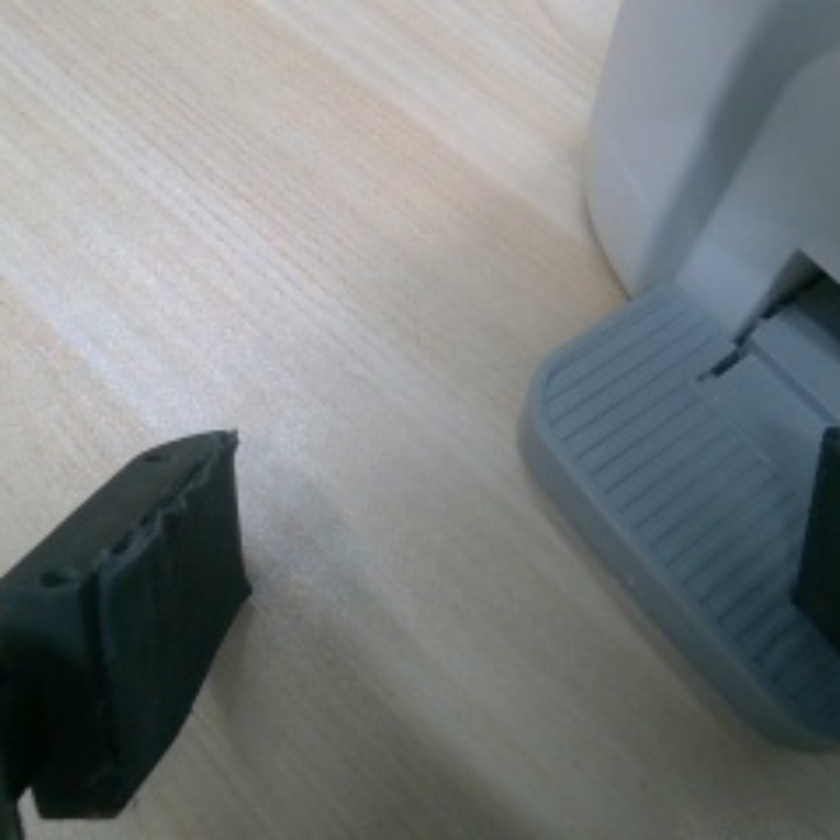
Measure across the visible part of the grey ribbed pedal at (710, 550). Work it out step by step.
Real size ~ 3.1 cm
Edge pixels: (644, 608), (800, 474)
Size in the image = sqrt((800 - 644)**2 + (608 - 474)**2) = 206 px
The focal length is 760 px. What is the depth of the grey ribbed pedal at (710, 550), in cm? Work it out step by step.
Depth = focal length * real size / size in the image = 760 * 3.1 / 206 = 11.4 cm
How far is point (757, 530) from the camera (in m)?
0.109
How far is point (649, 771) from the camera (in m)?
0.102
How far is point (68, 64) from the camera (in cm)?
15.1
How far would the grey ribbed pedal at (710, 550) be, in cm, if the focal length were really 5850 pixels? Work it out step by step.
Depth = focal length * real size / size in the image = 5850 * 3.1 / 206 = 88.0 cm
